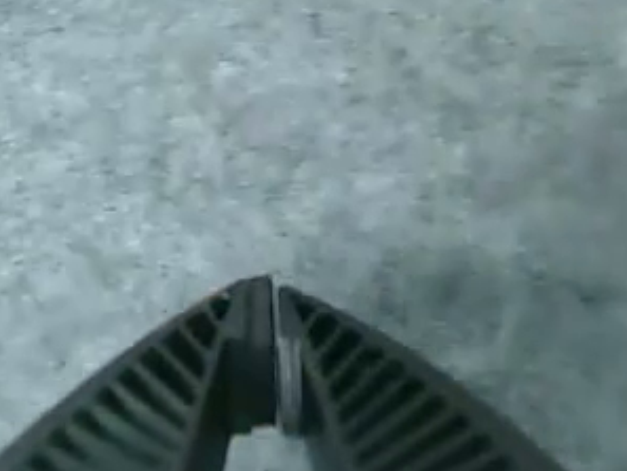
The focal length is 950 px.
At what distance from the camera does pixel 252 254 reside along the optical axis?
189 millimetres

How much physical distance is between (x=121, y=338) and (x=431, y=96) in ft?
0.262

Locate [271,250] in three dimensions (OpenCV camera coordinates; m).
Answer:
(-0.008, 0.003, 0.189)

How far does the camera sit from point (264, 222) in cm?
19.1

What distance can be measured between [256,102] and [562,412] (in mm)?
86

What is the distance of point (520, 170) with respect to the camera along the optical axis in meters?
0.193

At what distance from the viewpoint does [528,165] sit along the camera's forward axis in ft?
0.633

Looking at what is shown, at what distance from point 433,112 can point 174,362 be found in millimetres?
105

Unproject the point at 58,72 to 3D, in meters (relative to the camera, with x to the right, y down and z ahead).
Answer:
(-0.055, -0.035, 0.204)

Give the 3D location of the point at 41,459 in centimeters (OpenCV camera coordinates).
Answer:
(-2.6, 2.1, 9.6)

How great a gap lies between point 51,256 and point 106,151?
2.4 cm

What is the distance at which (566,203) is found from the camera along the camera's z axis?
0.623 ft

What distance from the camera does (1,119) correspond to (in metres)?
0.201

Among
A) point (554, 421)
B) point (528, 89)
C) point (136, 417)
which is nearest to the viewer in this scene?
point (136, 417)

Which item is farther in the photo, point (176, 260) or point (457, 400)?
point (176, 260)

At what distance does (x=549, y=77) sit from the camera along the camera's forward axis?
0.200 meters

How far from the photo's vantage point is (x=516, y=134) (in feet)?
0.642

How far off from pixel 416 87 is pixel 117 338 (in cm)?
8.0

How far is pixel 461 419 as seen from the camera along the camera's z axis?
100mm

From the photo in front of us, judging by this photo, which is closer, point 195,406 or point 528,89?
point 195,406

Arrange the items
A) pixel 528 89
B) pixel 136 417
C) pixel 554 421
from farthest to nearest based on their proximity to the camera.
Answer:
pixel 528 89
pixel 554 421
pixel 136 417

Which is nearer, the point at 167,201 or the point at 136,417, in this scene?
the point at 136,417

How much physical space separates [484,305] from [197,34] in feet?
0.279
